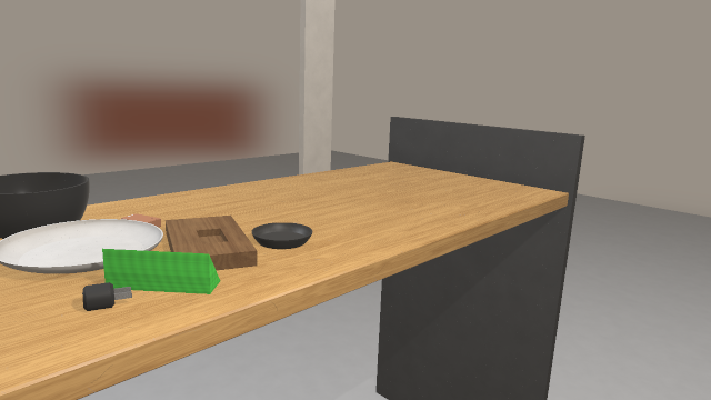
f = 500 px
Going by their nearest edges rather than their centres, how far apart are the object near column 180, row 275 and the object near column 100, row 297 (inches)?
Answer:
0.8
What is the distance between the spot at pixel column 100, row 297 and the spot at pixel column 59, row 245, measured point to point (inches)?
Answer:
8.6
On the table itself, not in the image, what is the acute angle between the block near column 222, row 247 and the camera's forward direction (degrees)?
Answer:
25
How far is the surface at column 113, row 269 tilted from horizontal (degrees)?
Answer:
90
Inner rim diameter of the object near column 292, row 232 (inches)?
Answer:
3.2
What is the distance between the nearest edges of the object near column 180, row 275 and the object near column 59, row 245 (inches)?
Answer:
0.4
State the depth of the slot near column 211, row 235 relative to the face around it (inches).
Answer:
0.4
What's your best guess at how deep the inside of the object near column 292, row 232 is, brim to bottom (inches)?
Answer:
0.5
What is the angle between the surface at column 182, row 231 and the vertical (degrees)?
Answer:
90
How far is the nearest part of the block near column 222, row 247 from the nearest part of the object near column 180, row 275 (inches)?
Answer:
0.4
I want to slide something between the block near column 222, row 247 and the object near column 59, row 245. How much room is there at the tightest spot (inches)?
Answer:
0.3
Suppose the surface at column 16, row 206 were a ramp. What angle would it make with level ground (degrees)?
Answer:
84
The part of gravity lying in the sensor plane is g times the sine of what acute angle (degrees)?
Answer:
76
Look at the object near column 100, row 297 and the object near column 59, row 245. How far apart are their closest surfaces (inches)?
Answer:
2.1
